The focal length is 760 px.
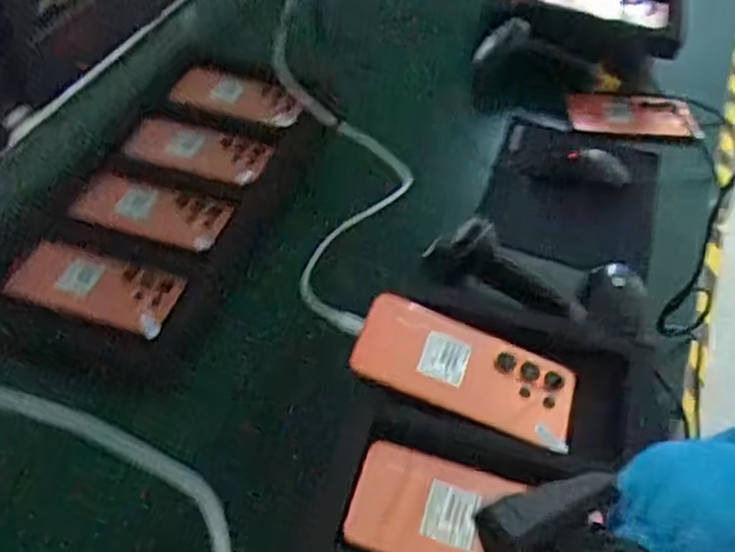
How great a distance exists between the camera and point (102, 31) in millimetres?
947

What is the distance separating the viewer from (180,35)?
3.045 feet

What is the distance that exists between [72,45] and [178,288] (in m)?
0.416

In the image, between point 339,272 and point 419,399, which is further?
point 339,272

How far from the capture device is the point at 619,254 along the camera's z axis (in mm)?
1044

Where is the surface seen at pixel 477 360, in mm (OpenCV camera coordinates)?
(85, 65, 586)

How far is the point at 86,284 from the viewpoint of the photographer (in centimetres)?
73.8

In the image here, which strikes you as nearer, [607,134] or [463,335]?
[463,335]

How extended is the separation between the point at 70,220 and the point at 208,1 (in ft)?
1.024

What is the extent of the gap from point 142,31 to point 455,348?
611 millimetres

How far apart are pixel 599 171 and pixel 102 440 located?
722mm

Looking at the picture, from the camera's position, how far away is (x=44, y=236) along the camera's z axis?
76.0 cm

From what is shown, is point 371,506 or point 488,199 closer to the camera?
point 371,506

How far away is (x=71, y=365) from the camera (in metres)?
0.679

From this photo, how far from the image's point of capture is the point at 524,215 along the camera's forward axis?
1025 mm

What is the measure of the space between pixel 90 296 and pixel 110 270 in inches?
1.52

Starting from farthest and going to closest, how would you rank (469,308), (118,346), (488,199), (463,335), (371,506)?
(488,199), (469,308), (118,346), (463,335), (371,506)

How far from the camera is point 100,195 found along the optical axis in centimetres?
80.1

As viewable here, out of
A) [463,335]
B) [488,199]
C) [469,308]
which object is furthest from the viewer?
[488,199]

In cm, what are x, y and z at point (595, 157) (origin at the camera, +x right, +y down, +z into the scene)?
(27.4, -14.3, 90.6)

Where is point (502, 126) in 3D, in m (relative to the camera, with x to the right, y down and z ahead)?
(0.172, -0.190, 0.960)

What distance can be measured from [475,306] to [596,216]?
1.040ft

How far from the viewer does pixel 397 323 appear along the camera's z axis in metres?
0.584
